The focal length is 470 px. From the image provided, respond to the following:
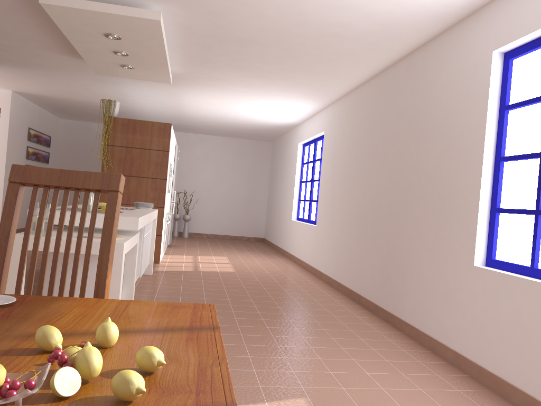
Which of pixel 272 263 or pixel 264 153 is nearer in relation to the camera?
pixel 272 263

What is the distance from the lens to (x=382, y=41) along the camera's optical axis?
410cm

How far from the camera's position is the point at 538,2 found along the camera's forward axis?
2.73m

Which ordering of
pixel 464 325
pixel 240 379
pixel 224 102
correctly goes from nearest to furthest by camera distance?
pixel 240 379, pixel 464 325, pixel 224 102

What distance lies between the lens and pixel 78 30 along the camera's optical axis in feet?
13.4

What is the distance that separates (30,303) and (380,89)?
4539mm

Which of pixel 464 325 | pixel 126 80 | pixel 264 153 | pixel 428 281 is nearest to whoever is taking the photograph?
pixel 464 325

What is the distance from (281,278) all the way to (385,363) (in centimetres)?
318

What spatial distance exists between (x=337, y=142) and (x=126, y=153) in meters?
2.94

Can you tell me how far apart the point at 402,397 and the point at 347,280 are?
114 inches

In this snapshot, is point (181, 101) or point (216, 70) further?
point (181, 101)

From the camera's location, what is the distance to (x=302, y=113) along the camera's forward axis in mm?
7652

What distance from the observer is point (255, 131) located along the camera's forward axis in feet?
33.2

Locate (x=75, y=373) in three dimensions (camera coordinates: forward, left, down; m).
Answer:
(0.62, 0.26, 0.23)

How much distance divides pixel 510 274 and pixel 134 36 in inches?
138

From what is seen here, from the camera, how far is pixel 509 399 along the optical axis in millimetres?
2668

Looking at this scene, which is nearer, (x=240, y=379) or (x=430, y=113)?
(x=240, y=379)

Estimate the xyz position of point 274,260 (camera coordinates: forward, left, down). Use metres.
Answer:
(8.12, -0.07, 1.00)

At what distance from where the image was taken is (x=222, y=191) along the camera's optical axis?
11499 millimetres

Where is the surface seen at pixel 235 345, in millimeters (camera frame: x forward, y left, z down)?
(3242, 243, 989)

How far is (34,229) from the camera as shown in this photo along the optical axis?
10.7ft

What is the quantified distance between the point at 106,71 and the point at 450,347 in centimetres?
461

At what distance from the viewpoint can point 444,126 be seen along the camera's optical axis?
365cm
